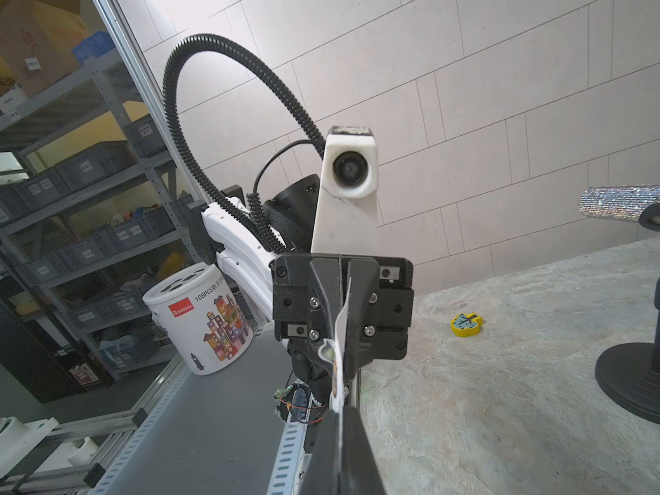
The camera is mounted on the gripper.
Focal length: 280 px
The picture puts the spot at (620, 297) at a depth of 45.6 cm.
The distance between the lens and the spot at (338, 267) is 17.6 cm.
Of the spot at (431, 288) and the spot at (507, 279), nearest the camera position is the spot at (507, 279).
Looking through the camera, the spot at (185, 34) is about 63.4 cm away.
The segment joining the spot at (507, 279) and the spot at (338, 267) has a length of 58.6 cm.
The depth of the spot at (103, 467) is 55.1 cm.
From the lens, the spot at (92, 442) is about 62.5 cm away.
